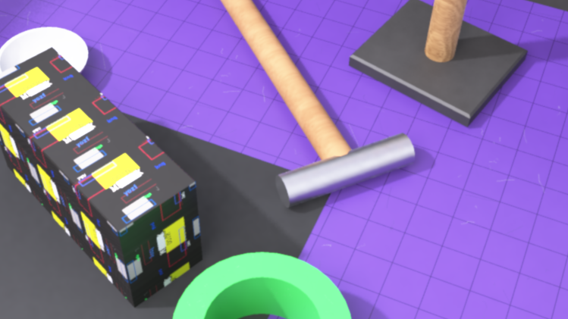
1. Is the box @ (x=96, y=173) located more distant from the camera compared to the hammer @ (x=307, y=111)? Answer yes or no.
No
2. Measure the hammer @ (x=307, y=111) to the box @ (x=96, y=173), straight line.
~20.4 cm
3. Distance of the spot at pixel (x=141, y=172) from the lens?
~56.5 cm
